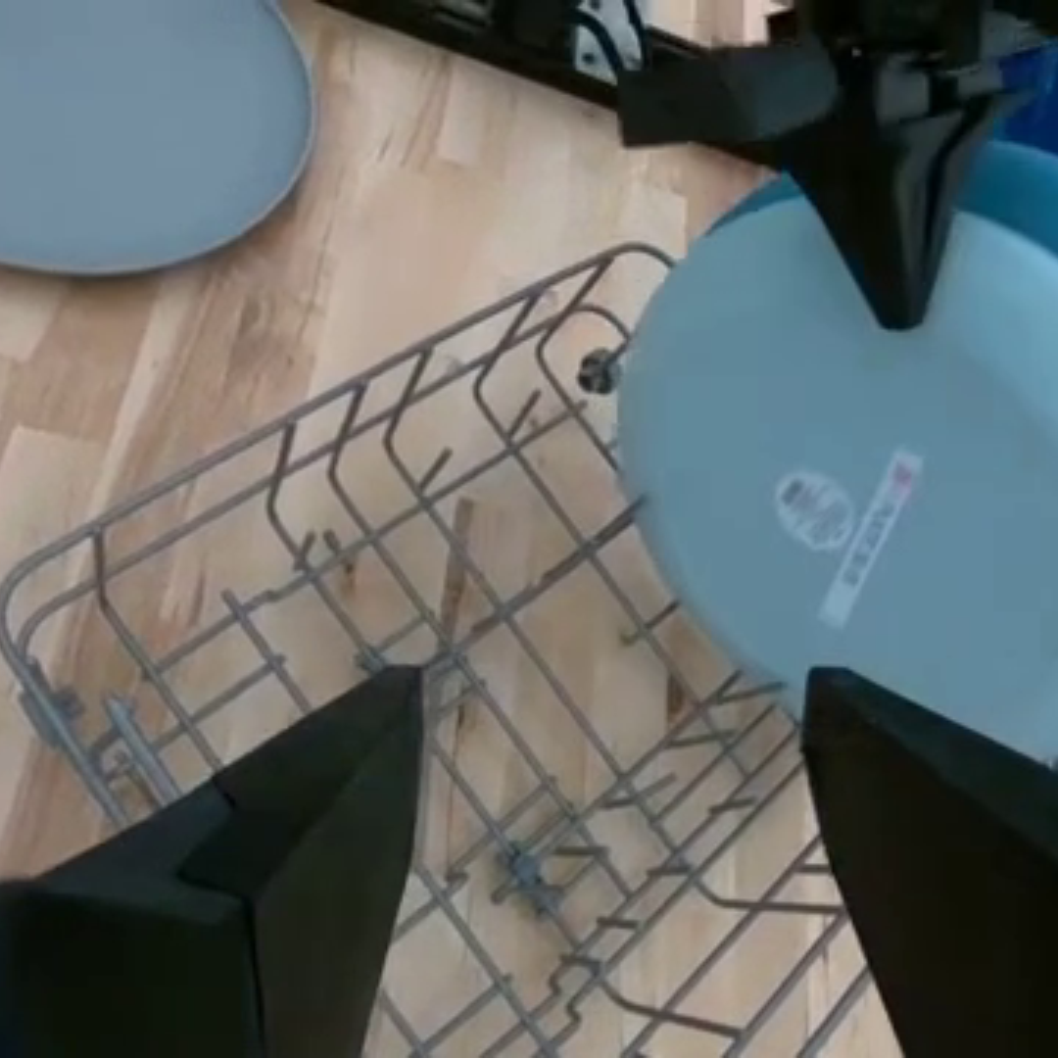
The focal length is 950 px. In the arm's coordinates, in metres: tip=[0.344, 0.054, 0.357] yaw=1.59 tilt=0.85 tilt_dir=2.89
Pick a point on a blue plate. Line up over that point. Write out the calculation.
Blue plate: at (1035, 192)
Where the gripper would land: (315, 911)
Error right in the picture: about 0.201 m
Error up in the picture: about 0.224 m
Picture right, in the arm's axes = (cos(yaw), sin(yaw)) = (cos(1.59), sin(1.59)) = (-0.019, 1.000)
Picture up, in the arm's axes = (-sin(yaw), cos(yaw)) = (-1.000, -0.019)
Move = error right * picture right + error up * picture up = 0.201 * (-0.019, 1.000) + 0.224 * (-1.000, -0.019) = (-0.228, 0.197) m
Target = tip + move = (0.344, 0.054) + (-0.228, 0.197) = (0.116, 0.251) m
Length of the move = sqrt((-0.228)^2 + 0.197^2) = 0.301 m
Lined up before the move (within 0.02 m)? 0.301 >= 0.02, so no
